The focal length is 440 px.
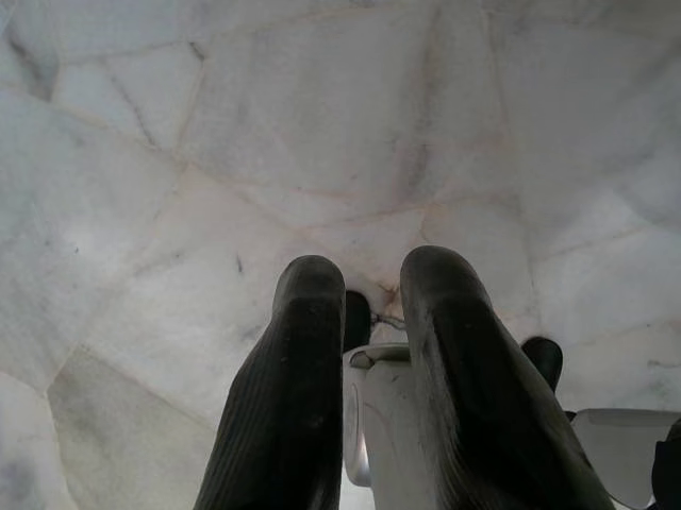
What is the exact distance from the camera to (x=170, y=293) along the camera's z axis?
64.1 cm

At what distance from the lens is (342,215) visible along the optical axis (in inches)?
25.31

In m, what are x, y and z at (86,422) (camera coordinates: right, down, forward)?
(-0.385, 0.251, 0.642)

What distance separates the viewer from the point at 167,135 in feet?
2.082

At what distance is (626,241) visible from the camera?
66.3 centimetres

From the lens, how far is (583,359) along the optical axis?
26.06 inches

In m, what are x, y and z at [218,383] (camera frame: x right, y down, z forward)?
(-0.189, 0.192, 0.646)

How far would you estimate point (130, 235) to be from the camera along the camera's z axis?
638 millimetres

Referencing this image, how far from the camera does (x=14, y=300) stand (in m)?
0.638

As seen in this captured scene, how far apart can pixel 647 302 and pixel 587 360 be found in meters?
0.129

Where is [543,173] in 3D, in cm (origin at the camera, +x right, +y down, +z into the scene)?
(29.9, -12.2, 65.5)

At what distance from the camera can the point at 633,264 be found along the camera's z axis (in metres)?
0.664

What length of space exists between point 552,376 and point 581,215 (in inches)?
9.79

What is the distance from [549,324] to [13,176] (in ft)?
2.719

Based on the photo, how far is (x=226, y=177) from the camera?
0.638 metres

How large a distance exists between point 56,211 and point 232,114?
0.974 ft

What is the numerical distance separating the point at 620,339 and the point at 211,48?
2.483ft

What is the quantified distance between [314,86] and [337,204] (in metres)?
0.177
